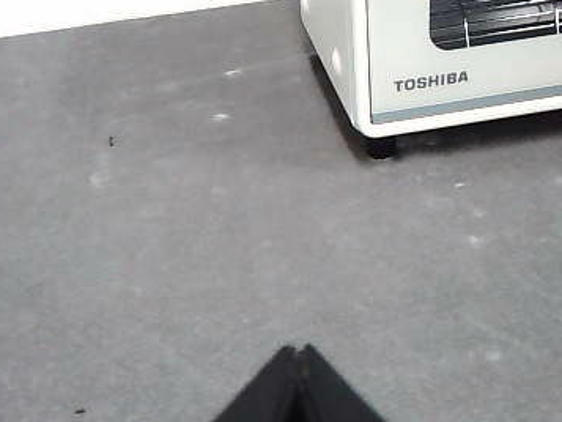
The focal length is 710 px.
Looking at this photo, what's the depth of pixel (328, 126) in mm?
approximately 473 millimeters
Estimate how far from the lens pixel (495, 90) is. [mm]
approximately 399 millimeters
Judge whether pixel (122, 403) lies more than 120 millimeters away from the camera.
yep
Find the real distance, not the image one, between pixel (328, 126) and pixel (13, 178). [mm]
approximately 203 millimeters
